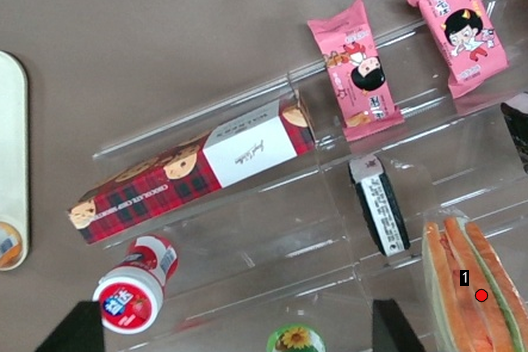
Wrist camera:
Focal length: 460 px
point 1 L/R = right
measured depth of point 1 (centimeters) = 31
